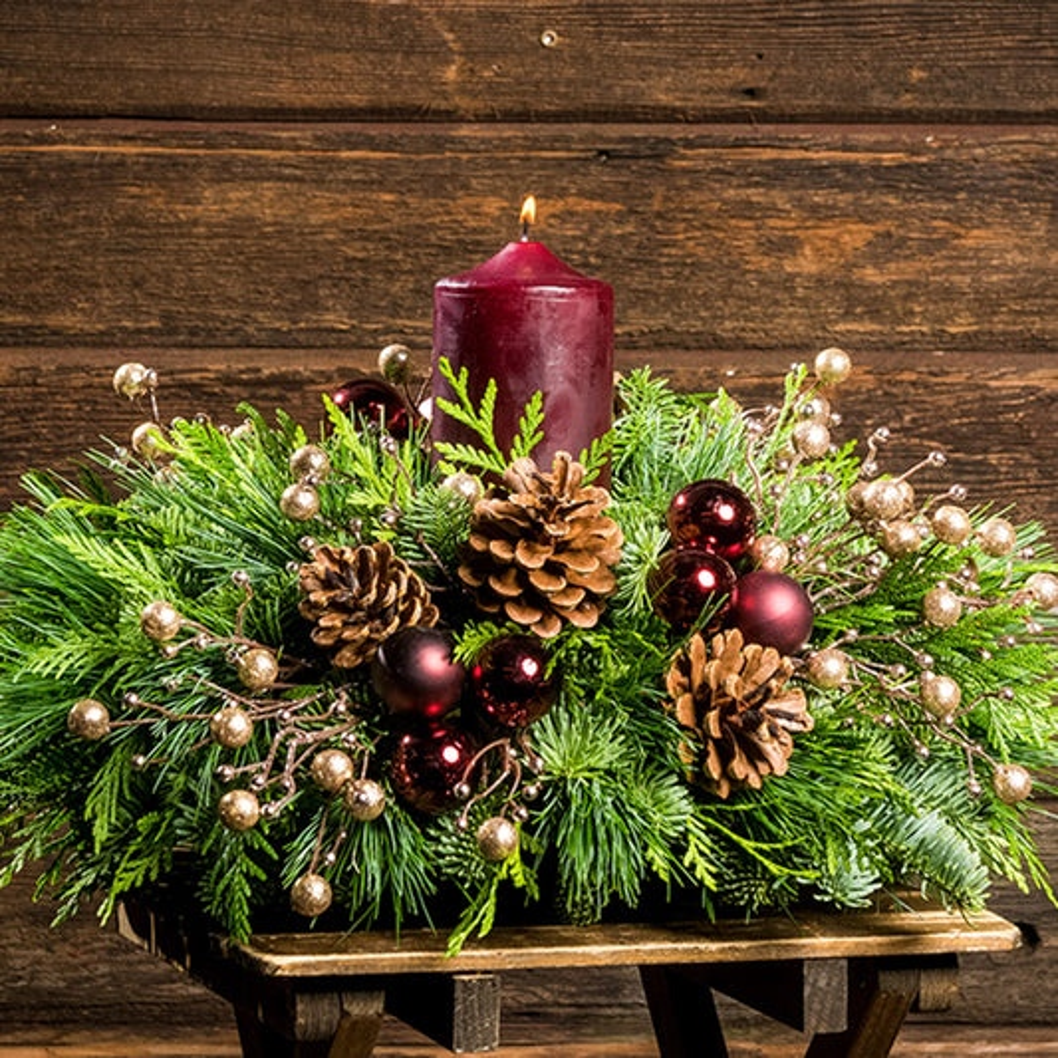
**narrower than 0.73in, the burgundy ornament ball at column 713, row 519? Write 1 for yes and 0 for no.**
0

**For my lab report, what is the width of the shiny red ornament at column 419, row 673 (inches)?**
My estimate is 1.4in.

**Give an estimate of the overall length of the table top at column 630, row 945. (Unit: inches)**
Around 12.1in, longest side.

